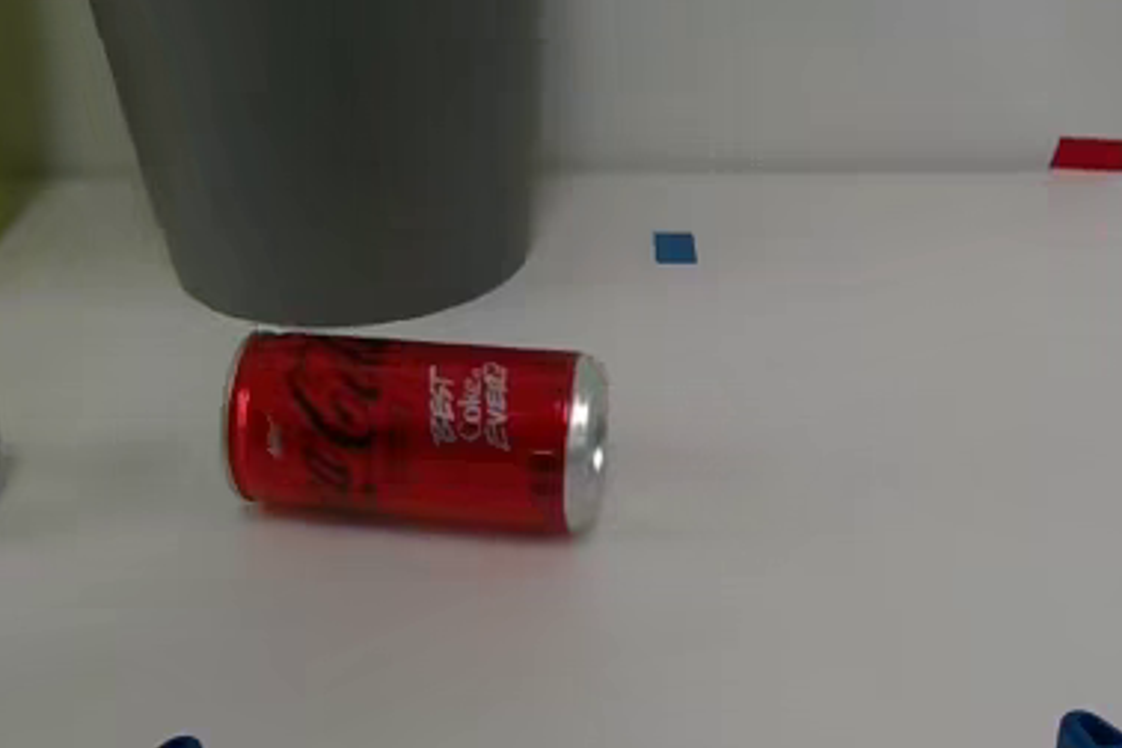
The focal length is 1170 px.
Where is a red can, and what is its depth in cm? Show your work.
Pixel: (298, 422)
Edge pixels: (409, 521), (422, 344)
Size in the image = sqrt((422 - 409)^2 + (521 - 344)^2) = 177 px
True size ≈ 5.2 cm
Distance = focal length * true size / size in the image = 1170 * 5.2 / 177 = 34.4 cm
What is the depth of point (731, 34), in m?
0.603
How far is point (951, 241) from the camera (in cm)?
55.8
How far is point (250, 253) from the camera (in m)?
0.453
